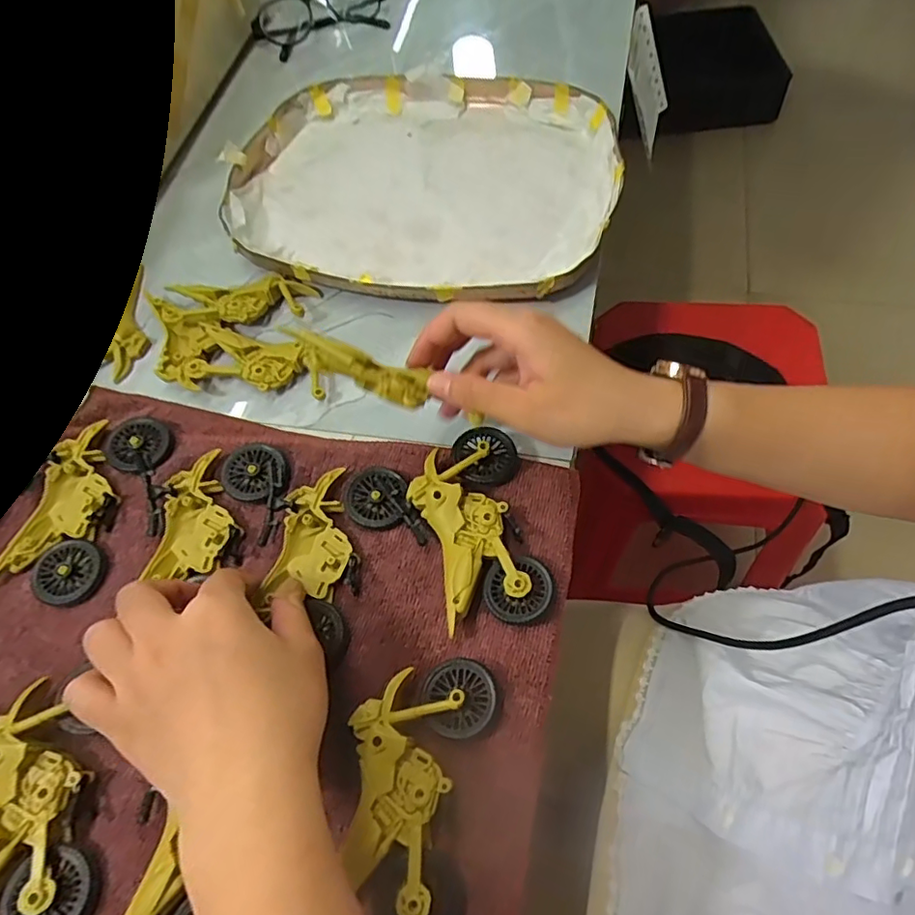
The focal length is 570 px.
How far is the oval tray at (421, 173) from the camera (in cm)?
44.2
